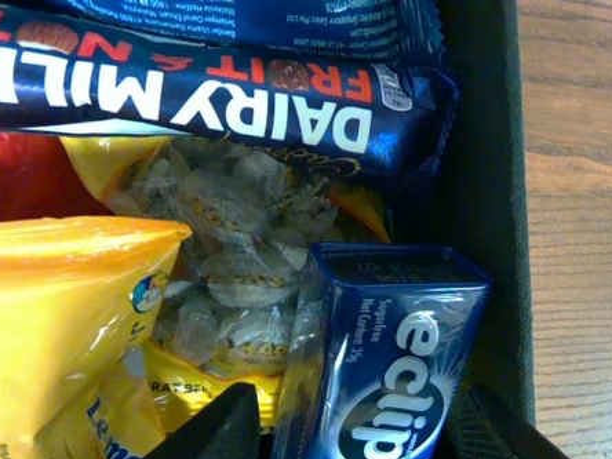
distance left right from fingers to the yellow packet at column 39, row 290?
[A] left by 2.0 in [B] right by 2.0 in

A

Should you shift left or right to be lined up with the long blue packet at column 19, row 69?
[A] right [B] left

B

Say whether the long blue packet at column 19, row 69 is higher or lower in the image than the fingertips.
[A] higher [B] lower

A

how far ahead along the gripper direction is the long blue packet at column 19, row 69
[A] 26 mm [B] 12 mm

B

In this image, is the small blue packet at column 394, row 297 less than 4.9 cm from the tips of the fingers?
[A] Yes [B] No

A

